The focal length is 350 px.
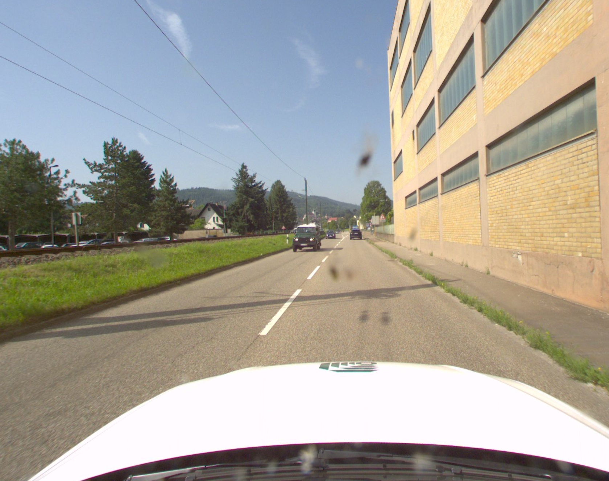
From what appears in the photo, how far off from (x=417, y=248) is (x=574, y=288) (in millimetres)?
15681

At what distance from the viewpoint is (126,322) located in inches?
257

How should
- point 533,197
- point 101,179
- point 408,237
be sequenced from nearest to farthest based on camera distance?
point 533,197, point 408,237, point 101,179

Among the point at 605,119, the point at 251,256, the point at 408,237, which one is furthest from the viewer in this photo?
the point at 408,237

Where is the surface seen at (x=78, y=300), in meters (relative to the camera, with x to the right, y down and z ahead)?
(-4.28, 1.13, 7.35)

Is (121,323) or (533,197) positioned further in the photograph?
(533,197)

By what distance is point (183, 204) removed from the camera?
5273 centimetres

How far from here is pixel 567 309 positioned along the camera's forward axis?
5.47 m

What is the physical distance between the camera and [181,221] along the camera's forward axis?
5231 centimetres

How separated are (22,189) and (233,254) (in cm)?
1832

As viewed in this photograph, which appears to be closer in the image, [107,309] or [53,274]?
[107,309]

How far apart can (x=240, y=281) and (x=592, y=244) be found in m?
8.99

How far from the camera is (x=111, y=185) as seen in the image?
3918cm

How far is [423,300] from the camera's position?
7302 mm

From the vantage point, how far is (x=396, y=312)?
6349mm

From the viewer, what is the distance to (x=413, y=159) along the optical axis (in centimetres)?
2166

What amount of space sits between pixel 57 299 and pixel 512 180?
1014 centimetres

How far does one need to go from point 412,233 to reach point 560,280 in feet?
55.9

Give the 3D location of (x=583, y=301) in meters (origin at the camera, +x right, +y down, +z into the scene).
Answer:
(4.91, 1.05, 5.67)

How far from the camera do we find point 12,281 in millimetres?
7903

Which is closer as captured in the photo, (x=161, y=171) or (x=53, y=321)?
(x=53, y=321)

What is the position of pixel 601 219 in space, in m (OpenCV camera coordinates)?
(4.77, -0.32, 5.11)

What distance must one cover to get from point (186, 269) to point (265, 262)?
5913 mm
